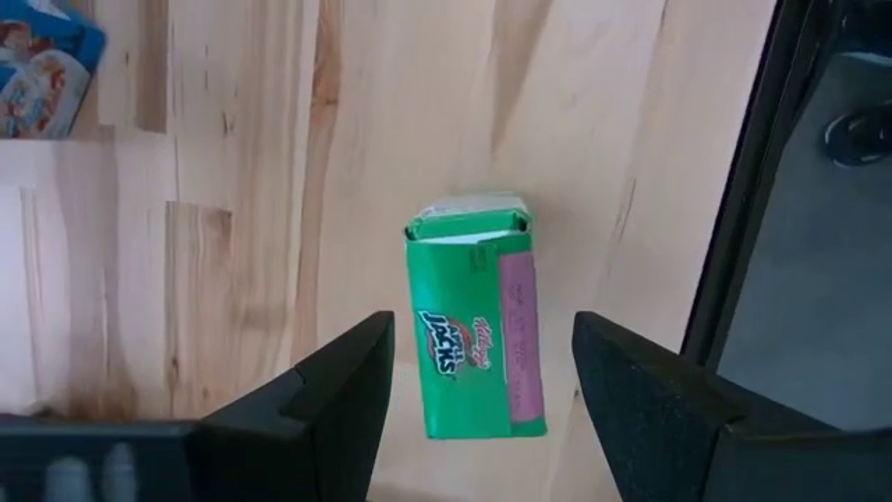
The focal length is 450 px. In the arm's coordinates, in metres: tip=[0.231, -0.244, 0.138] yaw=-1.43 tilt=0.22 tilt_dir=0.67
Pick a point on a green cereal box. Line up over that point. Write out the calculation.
Green cereal box: pixel (474, 328)
Going straight down, the gripper lands at: (492, 304)
Offset right in the image ~ -0.005 m
Offset up in the image ~ -0.007 m
Image right, in the arm's axes = (cos(yaw), sin(yaw)) = (cos(-1.43), sin(-1.43)) = (0.140, -0.990)
Image up, in the arm's axes = (-sin(yaw), cos(yaw)) = (0.990, 0.140)
Move = offset right * image right + offset up * image up = -0.005 * (0.140, -0.990) + (-0.007) * (0.990, 0.140) = (-0.008, 0.004) m
Target = tip + move = (0.231, -0.244) + (-0.008, 0.004) = (0.223, -0.240) m
Distance to move = sqrt((-0.008)**2 + 0.004**2) = 0.009 m
Lined up before the move (within 0.02 m)? 0.009 < 0.02, so yes
